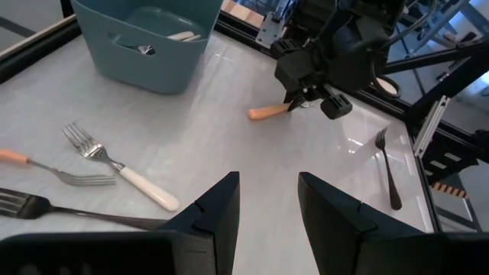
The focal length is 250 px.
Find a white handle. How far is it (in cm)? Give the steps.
Pixel: (163, 198)
Endpoints: (121, 170), (177, 207)
Span in the image = sqrt((177 - 121)^2 + (207 - 170)^2) = 67 px
True span: about 8.6 cm
Depth = focal length * true span / span in the image = 250 * 8.6 / 67 = 32.1 cm
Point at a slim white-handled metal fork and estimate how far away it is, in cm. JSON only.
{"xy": [90, 148], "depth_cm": 31.6}
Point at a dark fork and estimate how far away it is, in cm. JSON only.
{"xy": [396, 203], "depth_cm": 46.1}
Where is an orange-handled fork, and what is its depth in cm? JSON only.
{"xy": [9, 156], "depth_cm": 27.4}
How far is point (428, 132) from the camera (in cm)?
59.8
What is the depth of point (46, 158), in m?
0.299
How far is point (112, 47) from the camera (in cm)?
33.6
